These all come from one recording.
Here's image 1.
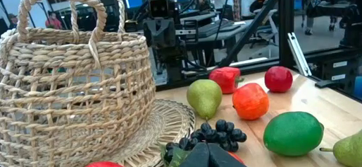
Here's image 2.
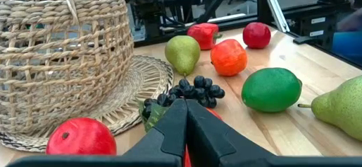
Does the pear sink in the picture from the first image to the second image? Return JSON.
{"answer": "no"}
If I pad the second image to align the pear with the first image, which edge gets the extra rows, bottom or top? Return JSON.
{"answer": "top"}
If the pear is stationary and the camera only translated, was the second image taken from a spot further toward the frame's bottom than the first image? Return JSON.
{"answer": "yes"}
